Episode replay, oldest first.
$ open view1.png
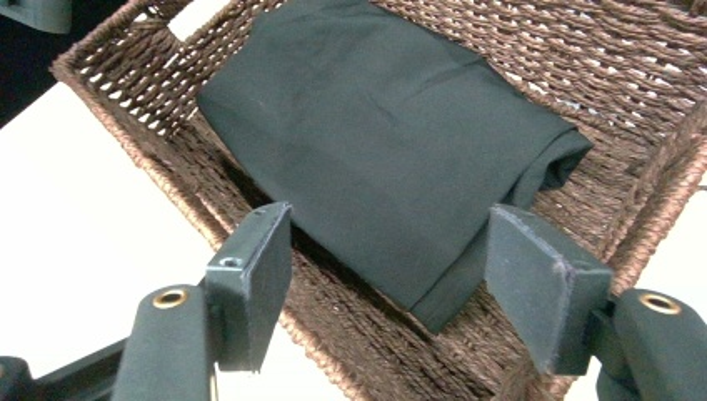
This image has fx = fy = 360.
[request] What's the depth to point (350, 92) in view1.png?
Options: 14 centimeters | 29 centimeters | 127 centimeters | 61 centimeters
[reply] 29 centimeters
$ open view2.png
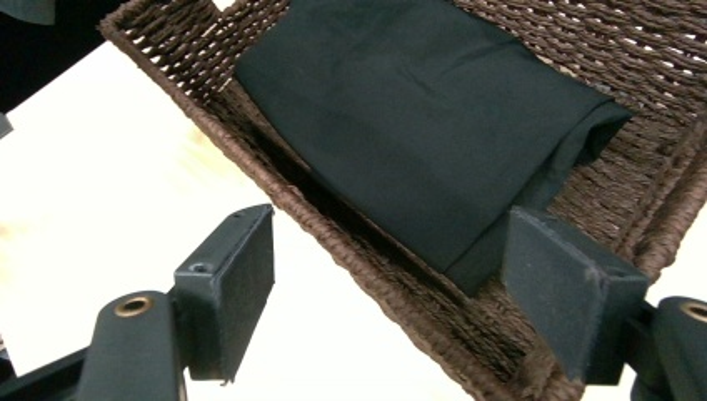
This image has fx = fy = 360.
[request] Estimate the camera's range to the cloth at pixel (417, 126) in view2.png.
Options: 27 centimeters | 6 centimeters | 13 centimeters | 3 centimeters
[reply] 27 centimeters
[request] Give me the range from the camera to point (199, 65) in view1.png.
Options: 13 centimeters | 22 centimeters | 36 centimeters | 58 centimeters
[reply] 36 centimeters
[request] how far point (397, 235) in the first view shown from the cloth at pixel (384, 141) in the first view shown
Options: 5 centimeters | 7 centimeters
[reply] 7 centimeters
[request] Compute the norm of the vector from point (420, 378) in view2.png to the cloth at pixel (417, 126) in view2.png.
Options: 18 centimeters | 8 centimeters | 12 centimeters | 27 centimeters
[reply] 18 centimeters
